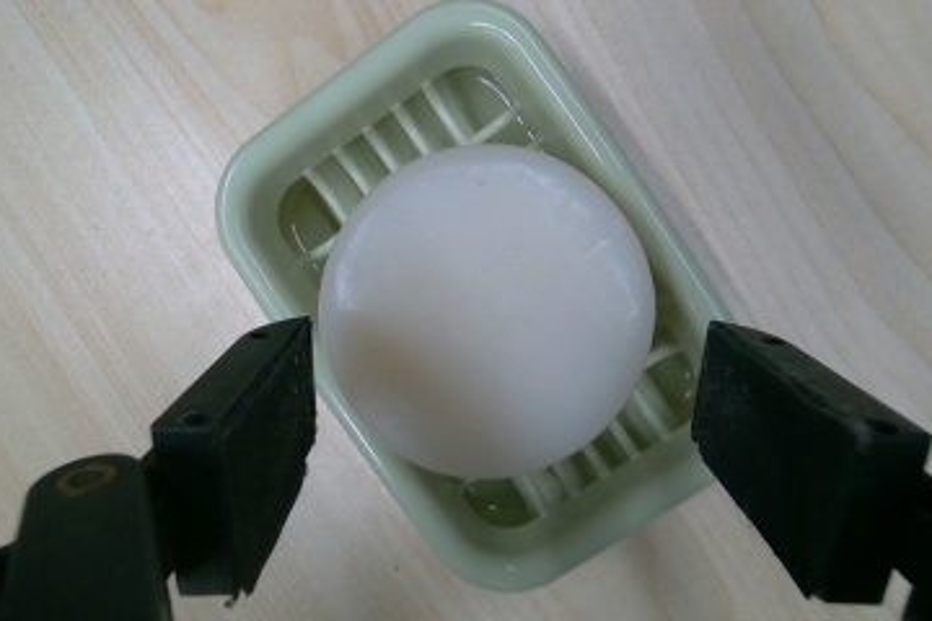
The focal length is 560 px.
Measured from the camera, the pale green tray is 13.2 cm away.
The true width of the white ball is 6.1 cm.
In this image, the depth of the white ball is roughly 10.1 cm.
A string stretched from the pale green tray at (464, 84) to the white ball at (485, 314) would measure 6.2 cm.
